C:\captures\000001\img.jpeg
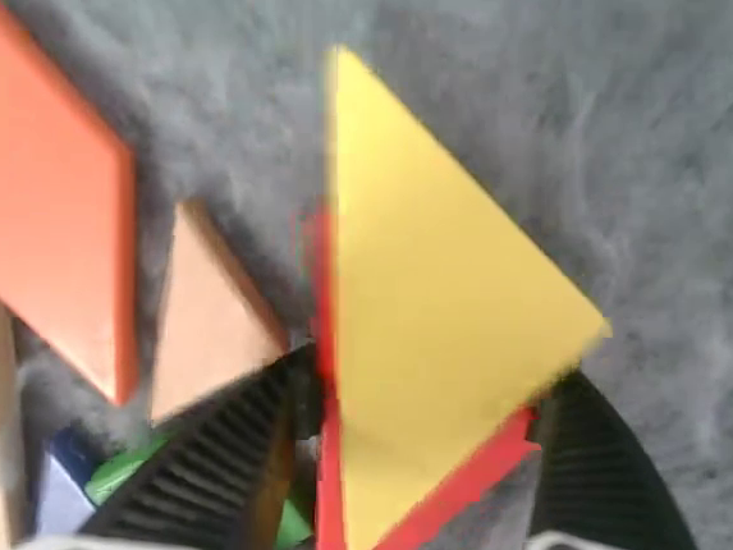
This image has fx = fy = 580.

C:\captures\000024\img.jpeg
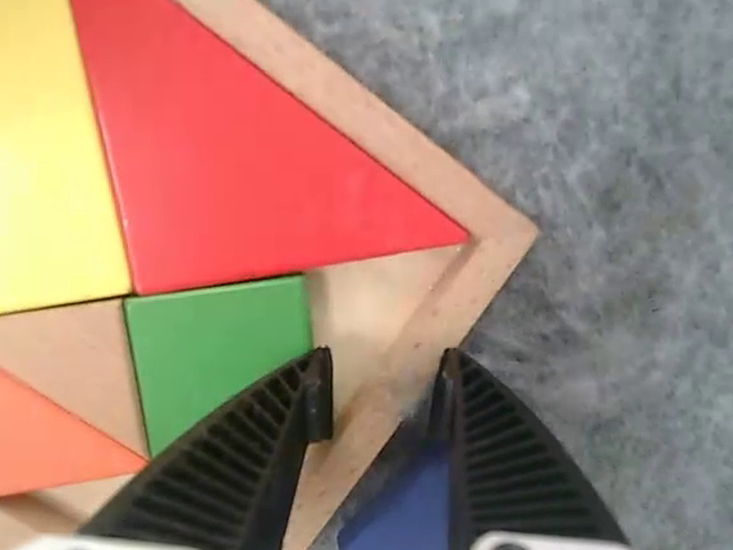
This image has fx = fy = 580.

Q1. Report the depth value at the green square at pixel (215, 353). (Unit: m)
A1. Seen from the camera, the green square at pixel (215, 353) lies at a depth of 0.119 metres.

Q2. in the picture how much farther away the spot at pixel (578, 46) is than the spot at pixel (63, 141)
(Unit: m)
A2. The depth gap between the spot at pixel (63, 141) and the farther spot at pixel (578, 46) is 0.025 metres.

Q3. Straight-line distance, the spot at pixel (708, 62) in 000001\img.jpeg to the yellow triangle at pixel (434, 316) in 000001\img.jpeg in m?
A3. The Euclidean distance from the spot at pixel (708, 62) in 000001\img.jpeg to the yellow triangle at pixel (434, 316) in 000001\img.jpeg measures 0.066 metres.

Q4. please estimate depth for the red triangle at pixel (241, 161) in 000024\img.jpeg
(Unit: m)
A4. From the lens, the red triangle at pixel (241, 161) in 000024\img.jpeg is about 0.114 metres away.

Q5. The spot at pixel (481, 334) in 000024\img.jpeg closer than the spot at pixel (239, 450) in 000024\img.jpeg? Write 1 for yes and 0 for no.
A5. 0

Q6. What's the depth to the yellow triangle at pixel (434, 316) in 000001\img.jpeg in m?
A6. The camera is separated from the yellow triangle at pixel (434, 316) in 000001\img.jpeg by 0.107 metres.

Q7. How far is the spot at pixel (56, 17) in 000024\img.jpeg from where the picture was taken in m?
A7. The estimated depth of the spot at pixel (56, 17) in 000024\img.jpeg from the camera is 0.103 metres.

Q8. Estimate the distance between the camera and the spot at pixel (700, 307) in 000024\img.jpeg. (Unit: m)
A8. Relative to the camera, the spot at pixel (700, 307) in 000024\img.jpeg sits at a depth of 0.148 metres.

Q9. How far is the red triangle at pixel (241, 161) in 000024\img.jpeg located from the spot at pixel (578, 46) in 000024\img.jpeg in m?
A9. Between the red triangle at pixel (241, 161) in 000024\img.jpeg and the spot at pixel (578, 46) in 000024\img.jpeg, the distance is 0.080 metres.

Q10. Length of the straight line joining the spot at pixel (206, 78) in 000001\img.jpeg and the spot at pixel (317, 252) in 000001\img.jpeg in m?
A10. Measured in 3D, the distance from the spot at pixel (206, 78) in 000001\img.jpeg to the spot at pixel (317, 252) in 000001\img.jpeg is 0.038 metres.

